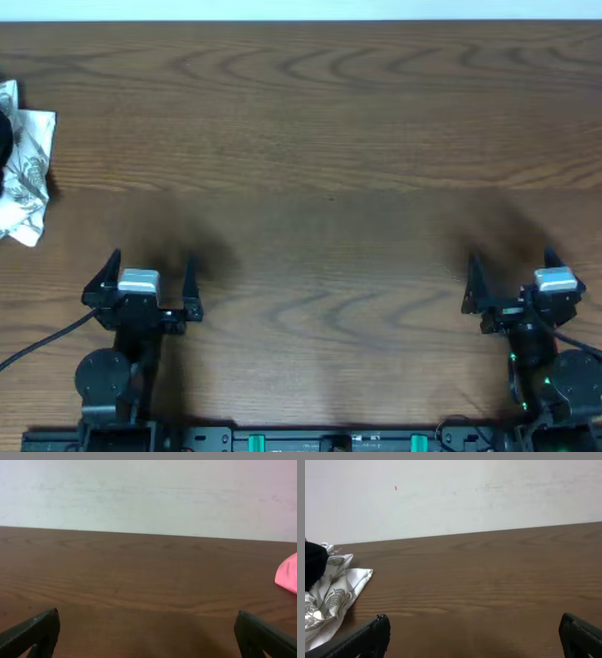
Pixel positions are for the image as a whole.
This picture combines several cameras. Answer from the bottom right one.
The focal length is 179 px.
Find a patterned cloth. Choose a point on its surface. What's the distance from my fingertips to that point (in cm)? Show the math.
Where the fingertips would meet: at (469, 622), depth ≈ 9.5 cm
Patterned cloth: at (327, 597), depth ≈ 33.0 cm
Ahead = object depth - fingertip depth = 33.0 - 9.5 = 23.5 cm
Right of the fingertips ≈ -26.9 cm
Down from the fingertips ≈ 3.7 cm
Total distance = sqrt(ahead^2 + right^2 + down^2) = sqrt(23.5^2 + (-26.9)^2 + 3.7^2) = 35.9 cm
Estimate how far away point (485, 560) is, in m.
0.46
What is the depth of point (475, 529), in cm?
60.7
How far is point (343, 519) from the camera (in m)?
0.58
